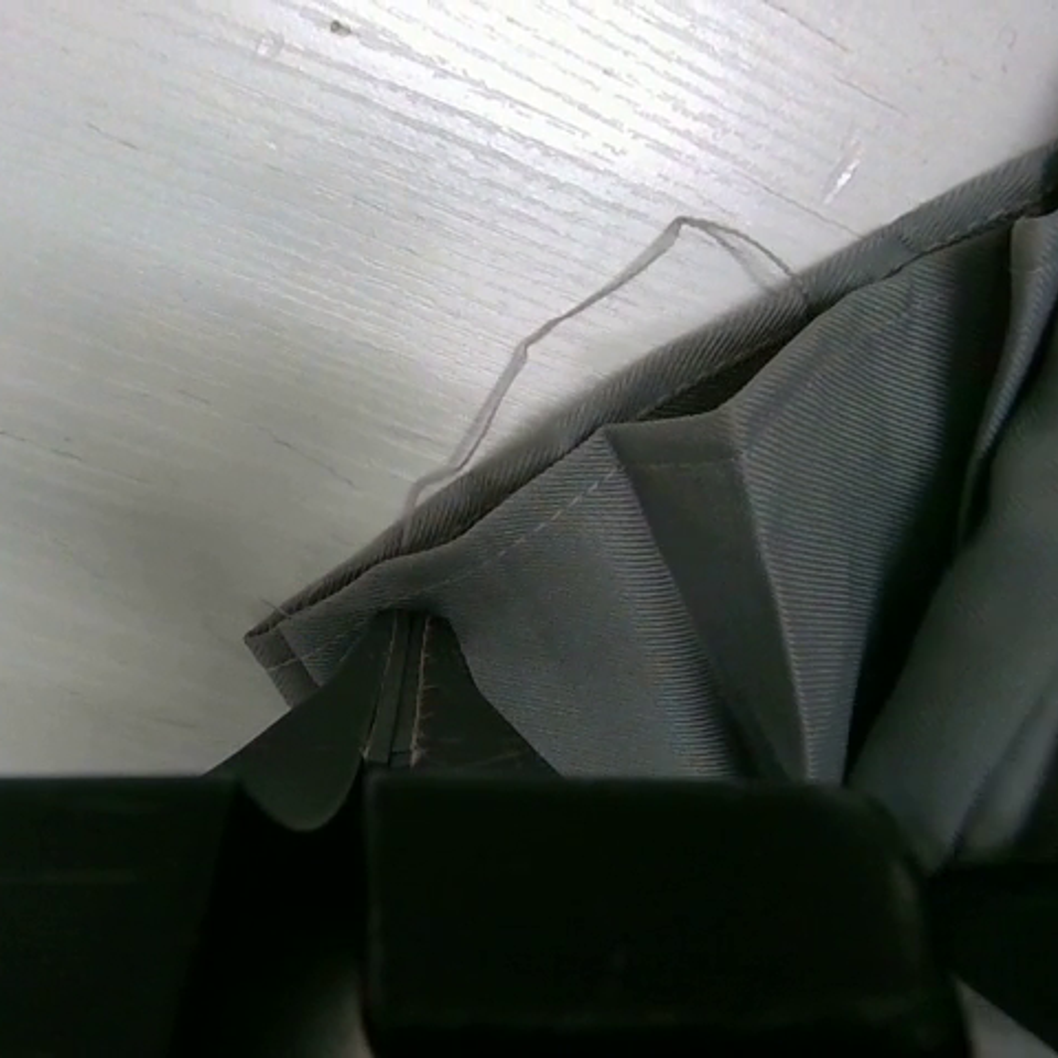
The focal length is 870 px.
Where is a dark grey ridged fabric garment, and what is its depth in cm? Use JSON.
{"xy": [845, 541], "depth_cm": 14.0}
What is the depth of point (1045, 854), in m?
0.15
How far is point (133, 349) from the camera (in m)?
0.13
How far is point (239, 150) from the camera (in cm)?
12.5
